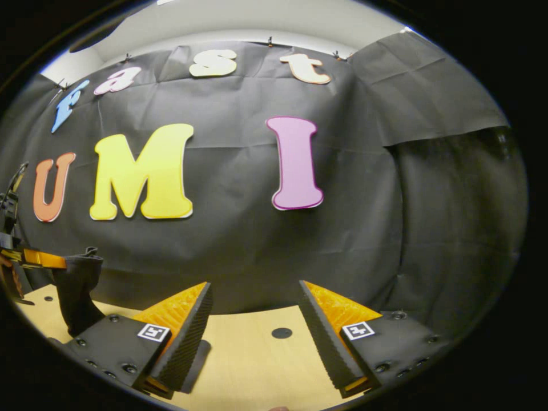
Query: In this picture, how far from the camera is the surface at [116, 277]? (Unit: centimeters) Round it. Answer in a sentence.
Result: The surface at [116, 277] sits 37 cm from the camera.
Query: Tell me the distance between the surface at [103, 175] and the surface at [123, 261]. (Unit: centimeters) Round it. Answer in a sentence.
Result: The vector from the surface at [103, 175] to the surface at [123, 261] has a length of 32 cm.
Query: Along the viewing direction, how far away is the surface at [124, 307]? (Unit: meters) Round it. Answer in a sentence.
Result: In camera coordinates, the surface at [124, 307] has a depth of 0.38 m.
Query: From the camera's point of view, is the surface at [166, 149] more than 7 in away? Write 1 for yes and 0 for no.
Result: 1
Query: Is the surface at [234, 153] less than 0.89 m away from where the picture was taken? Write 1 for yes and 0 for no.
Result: 1
